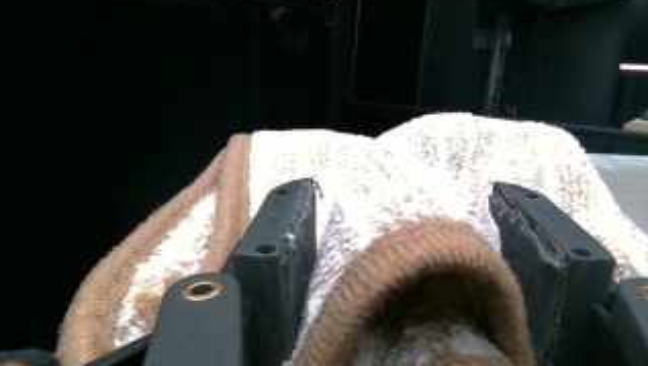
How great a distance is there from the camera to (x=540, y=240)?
8.1 cm

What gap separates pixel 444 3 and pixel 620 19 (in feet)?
1.790

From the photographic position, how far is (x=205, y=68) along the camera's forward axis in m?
1.278

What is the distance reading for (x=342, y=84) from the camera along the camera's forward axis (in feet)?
4.986

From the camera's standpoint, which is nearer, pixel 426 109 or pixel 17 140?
pixel 17 140

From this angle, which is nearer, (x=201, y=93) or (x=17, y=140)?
(x=17, y=140)

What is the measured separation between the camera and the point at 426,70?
1459 mm

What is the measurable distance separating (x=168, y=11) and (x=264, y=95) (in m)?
0.378

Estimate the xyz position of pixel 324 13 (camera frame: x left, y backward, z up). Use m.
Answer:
(-0.004, -1.458, 0.545)

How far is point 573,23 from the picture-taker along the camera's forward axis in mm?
1565

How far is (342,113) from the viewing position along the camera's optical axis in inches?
60.95

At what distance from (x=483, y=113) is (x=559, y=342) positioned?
206.9cm

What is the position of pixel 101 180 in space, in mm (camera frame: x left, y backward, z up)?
(538, -1129, 3)

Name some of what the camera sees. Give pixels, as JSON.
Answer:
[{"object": "towel", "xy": [424, 172]}]

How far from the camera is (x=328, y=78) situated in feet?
4.968

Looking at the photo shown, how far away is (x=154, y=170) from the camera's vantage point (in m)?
1.229

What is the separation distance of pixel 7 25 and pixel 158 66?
1.033 feet

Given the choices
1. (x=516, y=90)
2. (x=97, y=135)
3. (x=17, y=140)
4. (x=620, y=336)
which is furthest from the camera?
(x=516, y=90)
